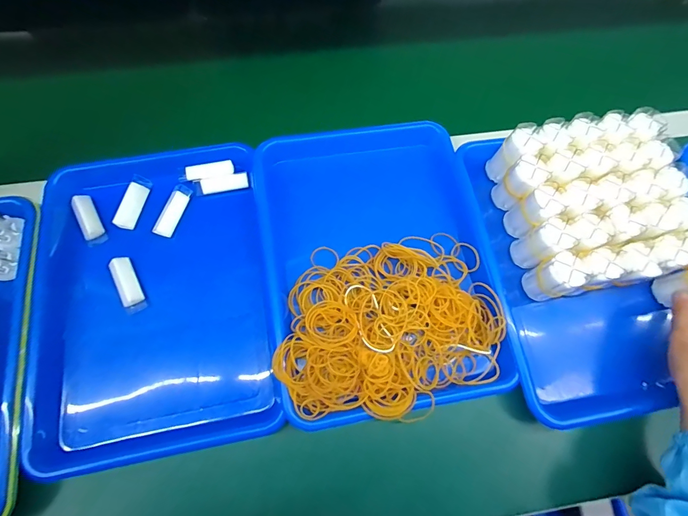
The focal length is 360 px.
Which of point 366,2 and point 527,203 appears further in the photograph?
point 366,2

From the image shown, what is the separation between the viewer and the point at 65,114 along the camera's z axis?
2.042 feet

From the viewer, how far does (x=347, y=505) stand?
36.9 cm

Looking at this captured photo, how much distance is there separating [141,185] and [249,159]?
14.2 centimetres

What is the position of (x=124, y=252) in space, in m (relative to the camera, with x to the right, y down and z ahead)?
(-0.257, -0.007, 0.418)

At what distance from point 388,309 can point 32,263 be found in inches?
15.30

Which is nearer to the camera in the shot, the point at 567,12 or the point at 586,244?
the point at 586,244

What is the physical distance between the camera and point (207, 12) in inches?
26.60

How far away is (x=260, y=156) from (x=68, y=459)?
360 millimetres

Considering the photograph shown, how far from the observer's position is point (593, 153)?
39.1 cm

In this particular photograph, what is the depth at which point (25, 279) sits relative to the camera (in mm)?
375

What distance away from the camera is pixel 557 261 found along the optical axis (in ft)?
1.151

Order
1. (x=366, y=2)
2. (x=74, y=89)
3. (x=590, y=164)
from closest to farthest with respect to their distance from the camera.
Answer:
(x=590, y=164), (x=74, y=89), (x=366, y=2)

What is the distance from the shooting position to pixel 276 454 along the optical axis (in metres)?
0.371

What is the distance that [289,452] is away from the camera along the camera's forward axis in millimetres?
375

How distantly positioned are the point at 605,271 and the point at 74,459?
53.5 cm

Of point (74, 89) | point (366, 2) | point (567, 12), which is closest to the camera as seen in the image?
point (74, 89)

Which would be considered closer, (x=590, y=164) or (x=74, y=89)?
(x=590, y=164)

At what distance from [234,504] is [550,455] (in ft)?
1.072

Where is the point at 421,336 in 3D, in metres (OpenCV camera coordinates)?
(0.082, 0.083, 0.380)

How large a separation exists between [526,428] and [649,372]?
155 mm

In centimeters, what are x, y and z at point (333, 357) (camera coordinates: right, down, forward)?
(-1.1, 10.1, 36.3)

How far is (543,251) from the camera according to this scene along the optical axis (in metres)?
0.374
